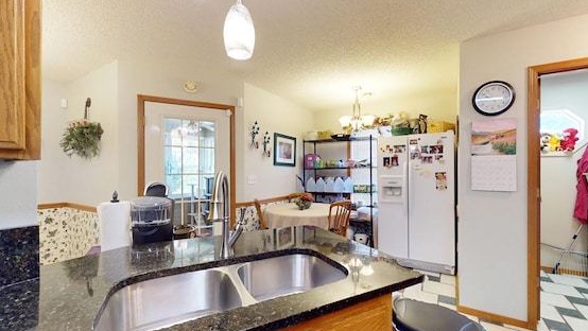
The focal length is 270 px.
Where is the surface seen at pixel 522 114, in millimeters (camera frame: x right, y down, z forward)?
(1740, -389, 2007)

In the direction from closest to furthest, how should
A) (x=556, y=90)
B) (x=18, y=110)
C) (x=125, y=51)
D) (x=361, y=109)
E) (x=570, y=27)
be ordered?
1. (x=18, y=110)
2. (x=570, y=27)
3. (x=125, y=51)
4. (x=556, y=90)
5. (x=361, y=109)

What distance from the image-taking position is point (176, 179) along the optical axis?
2916 mm

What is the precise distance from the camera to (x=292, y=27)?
6.84 feet

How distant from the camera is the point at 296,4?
1.80 m

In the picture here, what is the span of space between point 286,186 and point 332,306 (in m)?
3.39

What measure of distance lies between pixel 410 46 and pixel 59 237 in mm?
4151

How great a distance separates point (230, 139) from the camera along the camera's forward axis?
3228mm

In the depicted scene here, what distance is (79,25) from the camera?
2.09 m

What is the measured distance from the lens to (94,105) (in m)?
2.94

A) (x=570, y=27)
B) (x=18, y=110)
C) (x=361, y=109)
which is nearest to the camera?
(x=18, y=110)

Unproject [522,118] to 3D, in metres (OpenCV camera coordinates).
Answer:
(1.74, -0.36, 2.01)

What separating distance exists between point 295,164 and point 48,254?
10.3 ft

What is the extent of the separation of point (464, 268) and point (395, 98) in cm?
259

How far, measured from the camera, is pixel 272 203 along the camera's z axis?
3.75 metres

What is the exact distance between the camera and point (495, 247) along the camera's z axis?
2.10m

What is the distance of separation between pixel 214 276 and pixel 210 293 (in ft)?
0.23

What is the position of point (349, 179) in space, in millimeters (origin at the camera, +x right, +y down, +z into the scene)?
(878, 226, 4211)

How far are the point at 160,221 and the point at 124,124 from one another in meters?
1.62

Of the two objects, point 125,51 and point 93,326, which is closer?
point 93,326

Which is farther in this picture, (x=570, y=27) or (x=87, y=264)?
(x=570, y=27)

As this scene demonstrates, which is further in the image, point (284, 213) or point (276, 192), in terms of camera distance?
point (276, 192)

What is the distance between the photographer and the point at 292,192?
4299 millimetres
